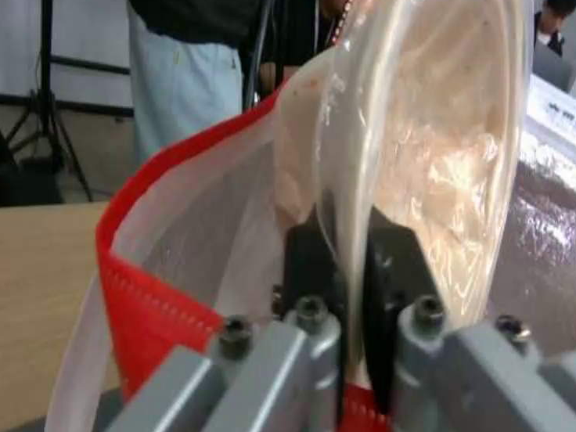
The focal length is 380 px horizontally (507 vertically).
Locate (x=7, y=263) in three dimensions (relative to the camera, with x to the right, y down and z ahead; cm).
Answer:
(-30.5, 3.9, 42.7)

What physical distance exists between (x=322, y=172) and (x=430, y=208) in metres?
0.08

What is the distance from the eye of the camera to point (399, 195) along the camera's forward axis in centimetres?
17.9

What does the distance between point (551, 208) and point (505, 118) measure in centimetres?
13.7

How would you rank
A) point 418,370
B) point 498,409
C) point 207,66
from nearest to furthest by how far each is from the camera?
point 498,409, point 418,370, point 207,66

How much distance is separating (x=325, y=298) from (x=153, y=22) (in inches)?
38.25

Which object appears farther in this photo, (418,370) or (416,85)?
(416,85)

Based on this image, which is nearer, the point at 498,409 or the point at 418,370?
the point at 498,409

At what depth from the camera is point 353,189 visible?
0.12m

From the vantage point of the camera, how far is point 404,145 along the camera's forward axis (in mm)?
179

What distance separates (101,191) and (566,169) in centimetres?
204.6

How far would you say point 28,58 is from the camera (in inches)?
91.59

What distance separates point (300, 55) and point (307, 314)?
1.91 m

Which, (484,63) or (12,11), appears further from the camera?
(12,11)

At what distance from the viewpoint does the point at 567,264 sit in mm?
270

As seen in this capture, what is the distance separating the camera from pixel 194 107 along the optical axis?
991mm

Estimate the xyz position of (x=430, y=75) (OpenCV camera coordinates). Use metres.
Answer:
(0.066, -0.049, 0.175)

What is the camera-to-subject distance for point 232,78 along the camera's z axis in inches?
39.93

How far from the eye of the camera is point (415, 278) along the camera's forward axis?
107 mm

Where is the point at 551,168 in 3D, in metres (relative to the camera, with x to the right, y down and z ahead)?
(0.210, -0.028, 0.290)

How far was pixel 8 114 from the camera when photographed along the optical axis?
2.24 m

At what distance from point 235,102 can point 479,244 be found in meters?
0.91

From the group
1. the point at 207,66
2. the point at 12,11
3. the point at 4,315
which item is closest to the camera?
the point at 4,315
